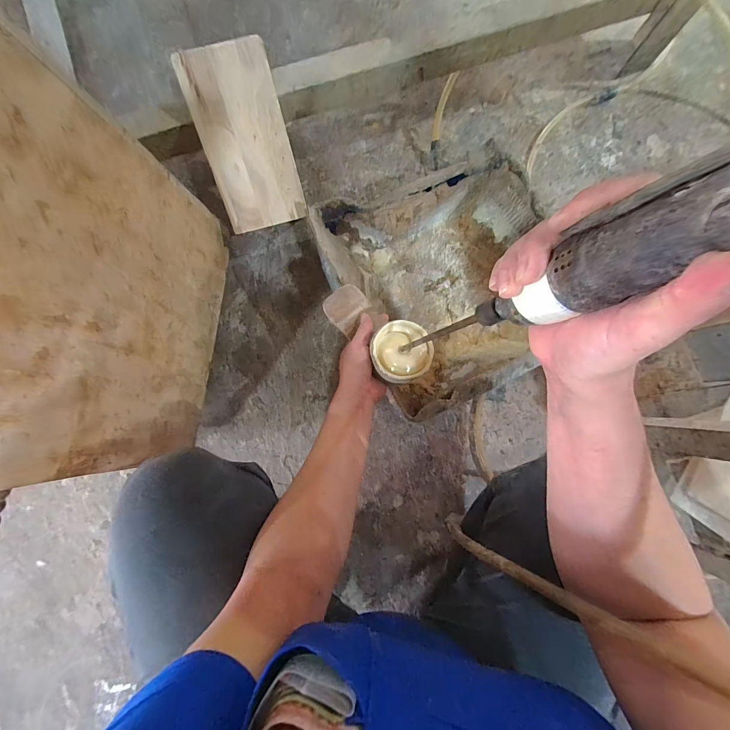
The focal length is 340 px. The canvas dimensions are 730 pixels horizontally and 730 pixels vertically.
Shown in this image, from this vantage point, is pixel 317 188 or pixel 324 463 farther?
pixel 317 188

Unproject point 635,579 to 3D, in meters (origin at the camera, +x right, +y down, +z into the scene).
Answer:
(0.179, 0.142, 0.227)

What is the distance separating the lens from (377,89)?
1.834 feet

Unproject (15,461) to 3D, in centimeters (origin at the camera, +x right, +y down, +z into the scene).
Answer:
(-30.5, 8.5, 29.9)

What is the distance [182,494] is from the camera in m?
0.30

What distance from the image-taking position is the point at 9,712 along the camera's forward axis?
0.57m

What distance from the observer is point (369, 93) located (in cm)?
56.2

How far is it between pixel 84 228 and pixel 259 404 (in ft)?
1.26

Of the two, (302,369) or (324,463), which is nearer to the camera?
(324,463)

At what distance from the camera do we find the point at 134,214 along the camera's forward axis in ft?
1.31

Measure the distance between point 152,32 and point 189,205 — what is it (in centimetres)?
56.4

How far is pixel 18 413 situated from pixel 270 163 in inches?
18.16

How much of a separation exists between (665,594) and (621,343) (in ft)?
0.61

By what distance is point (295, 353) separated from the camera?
663 mm

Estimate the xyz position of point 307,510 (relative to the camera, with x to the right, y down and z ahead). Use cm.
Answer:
(-5.4, 13.7, 32.3)

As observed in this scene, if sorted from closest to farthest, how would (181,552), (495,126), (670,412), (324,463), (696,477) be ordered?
(181,552), (324,463), (696,477), (670,412), (495,126)

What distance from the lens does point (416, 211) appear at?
23.97 inches

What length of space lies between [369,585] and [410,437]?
27.3cm

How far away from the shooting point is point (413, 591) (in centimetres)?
61.1

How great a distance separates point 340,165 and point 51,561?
0.91 meters

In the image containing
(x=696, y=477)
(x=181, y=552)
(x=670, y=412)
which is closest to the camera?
(x=181, y=552)

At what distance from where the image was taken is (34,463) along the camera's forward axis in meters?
0.32

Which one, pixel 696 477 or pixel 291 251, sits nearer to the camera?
pixel 696 477
